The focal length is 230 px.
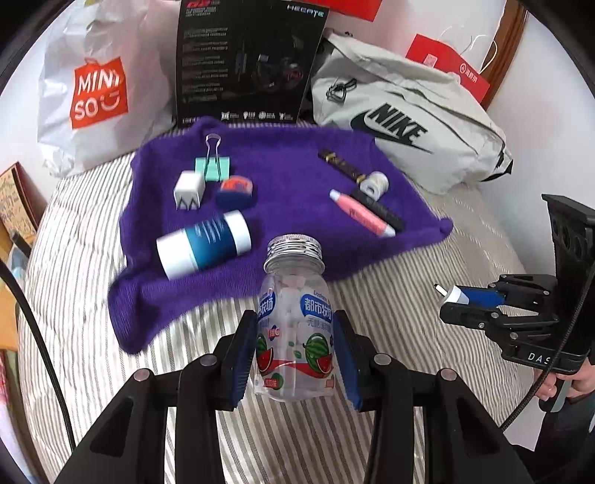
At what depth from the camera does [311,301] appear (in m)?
0.10

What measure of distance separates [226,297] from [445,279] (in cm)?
26.4

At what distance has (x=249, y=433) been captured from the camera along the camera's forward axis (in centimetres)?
13.3

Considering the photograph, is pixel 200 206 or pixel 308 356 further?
pixel 200 206

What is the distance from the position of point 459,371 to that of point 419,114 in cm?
36.7

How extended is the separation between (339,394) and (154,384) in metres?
0.15

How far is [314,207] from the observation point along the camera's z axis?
0.26 meters

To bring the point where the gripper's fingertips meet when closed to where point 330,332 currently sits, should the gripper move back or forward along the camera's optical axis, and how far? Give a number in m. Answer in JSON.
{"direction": "back", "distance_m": 0.032}

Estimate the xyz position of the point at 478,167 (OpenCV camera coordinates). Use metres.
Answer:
(0.315, -0.155, 0.272)

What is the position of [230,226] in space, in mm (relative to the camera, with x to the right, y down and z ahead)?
(-51, -25, 177)

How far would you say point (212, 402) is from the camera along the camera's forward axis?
0.06 meters

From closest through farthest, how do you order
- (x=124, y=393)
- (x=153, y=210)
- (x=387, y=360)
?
(x=124, y=393) < (x=387, y=360) < (x=153, y=210)

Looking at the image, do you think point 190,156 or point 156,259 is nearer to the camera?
point 156,259

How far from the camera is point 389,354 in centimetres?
18.7

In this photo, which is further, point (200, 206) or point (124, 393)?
point (200, 206)

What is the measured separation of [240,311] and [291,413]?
0.09 m

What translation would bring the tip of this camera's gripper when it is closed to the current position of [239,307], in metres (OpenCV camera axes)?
(-0.046, 0.006, 0.055)

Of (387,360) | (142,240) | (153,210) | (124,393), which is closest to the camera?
(124,393)

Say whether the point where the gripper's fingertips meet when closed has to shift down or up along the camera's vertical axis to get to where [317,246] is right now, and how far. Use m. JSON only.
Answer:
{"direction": "up", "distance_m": 0.041}

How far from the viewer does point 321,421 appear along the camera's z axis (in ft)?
0.48

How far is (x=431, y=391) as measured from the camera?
6.2 cm

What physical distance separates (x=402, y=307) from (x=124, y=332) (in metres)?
0.25

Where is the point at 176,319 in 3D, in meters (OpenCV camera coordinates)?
(-0.099, 0.051, 0.167)

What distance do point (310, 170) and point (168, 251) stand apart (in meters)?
0.21

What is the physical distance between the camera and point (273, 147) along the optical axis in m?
0.29

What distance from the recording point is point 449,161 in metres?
0.29

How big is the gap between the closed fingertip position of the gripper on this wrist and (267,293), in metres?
0.03
